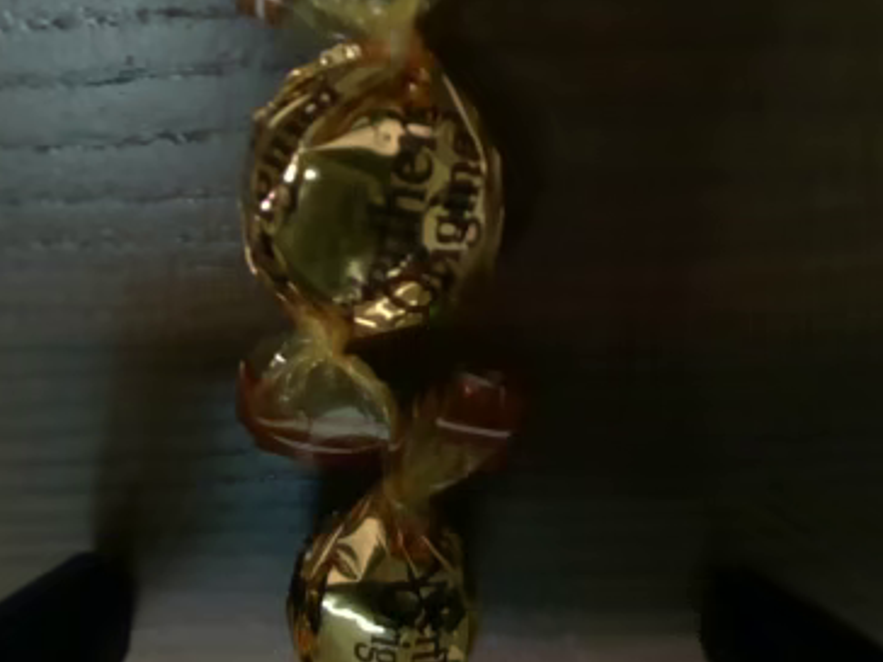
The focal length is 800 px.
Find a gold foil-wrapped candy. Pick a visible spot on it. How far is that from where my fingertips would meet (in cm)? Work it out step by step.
Where the fingertips would meet: at (427, 562), depth ≈ 9.9 cm
Gold foil-wrapped candy: at (384, 617), depth ≈ 8.2 cm
Forward = object depth − fingertip depth = 8.2 − 9.9 = -1.7 cm
Right of the fingertips ≈ -0.4 cm
Down from the fingertips ≈ 0.1 cm
Total distance = √(forward² + right² + down²) = √((-1.7)² + (-0.4)² + 0.1²) = 1.7 cm
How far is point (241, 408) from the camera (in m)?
0.079
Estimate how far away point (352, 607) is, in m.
0.082
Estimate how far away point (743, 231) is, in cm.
7.9
